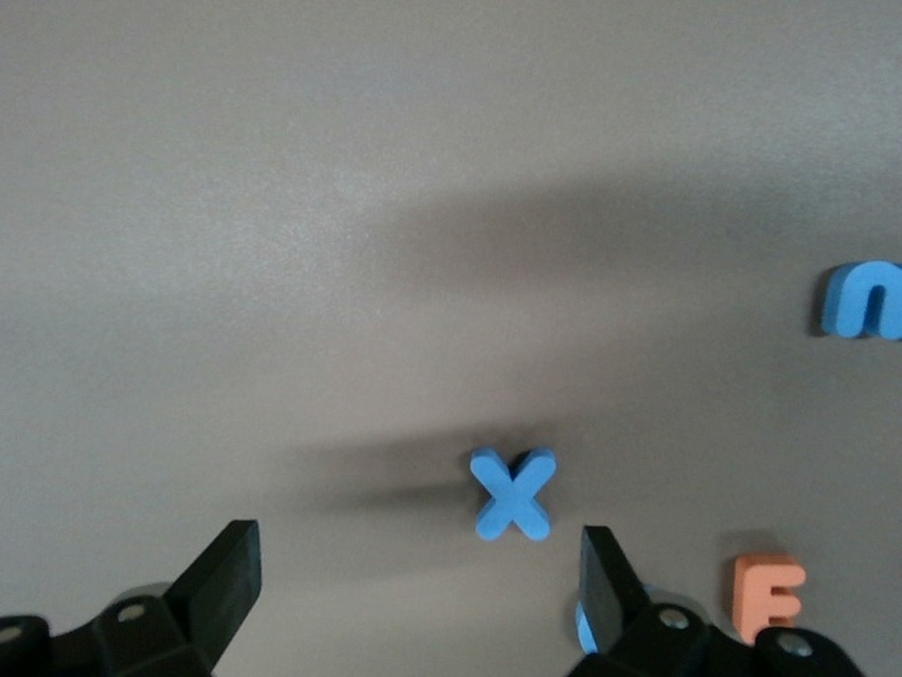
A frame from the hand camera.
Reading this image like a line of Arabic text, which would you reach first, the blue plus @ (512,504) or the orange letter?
the orange letter
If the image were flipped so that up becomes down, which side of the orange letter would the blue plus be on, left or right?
left
